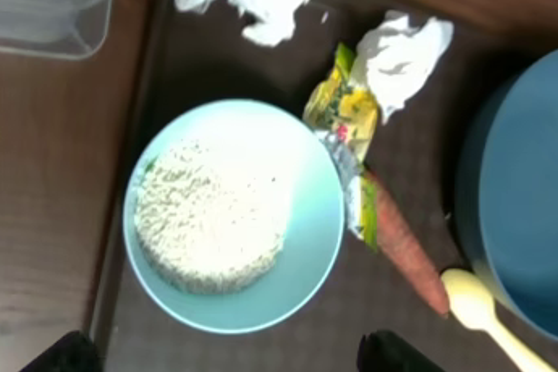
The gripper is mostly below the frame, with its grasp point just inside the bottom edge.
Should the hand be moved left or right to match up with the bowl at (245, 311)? Right
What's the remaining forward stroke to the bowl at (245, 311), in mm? Around 153 mm
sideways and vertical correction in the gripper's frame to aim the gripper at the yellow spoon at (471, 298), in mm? Right: 169 mm, down: 162 mm
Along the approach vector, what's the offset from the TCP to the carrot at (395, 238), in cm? Around 20.6 cm
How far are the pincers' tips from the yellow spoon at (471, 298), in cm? Around 31.7 cm
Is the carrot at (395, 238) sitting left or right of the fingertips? Right
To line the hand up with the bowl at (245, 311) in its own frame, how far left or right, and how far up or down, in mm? Right: 11 mm, down: 121 mm
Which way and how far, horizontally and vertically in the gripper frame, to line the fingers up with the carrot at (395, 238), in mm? Right: 107 mm, down: 108 mm
